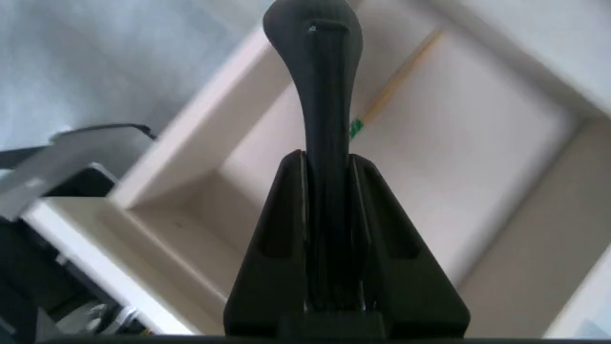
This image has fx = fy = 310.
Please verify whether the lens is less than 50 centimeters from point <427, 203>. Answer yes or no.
Yes
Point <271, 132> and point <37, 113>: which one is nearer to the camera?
Point <271, 132>
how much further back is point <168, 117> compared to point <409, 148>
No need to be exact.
About 38 centimeters
